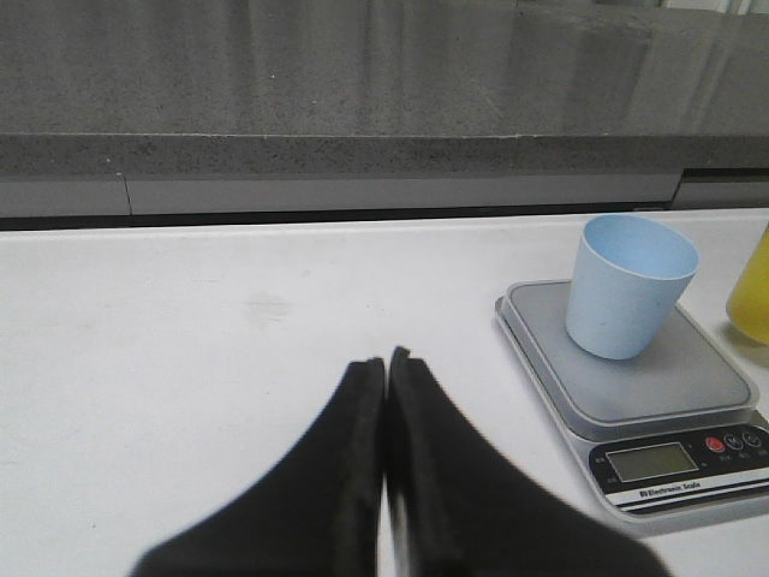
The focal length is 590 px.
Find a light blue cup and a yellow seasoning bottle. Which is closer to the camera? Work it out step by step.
Light blue cup: pixel (626, 319), depth ≈ 38.6 cm
Yellow seasoning bottle: pixel (749, 301), depth ≈ 44.8 cm
Depths: 38.6 < 44.8
Answer: light blue cup
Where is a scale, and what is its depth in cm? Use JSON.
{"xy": [663, 429], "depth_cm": 38.4}
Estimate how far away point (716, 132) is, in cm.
63.0
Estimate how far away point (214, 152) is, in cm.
53.2
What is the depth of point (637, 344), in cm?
40.5
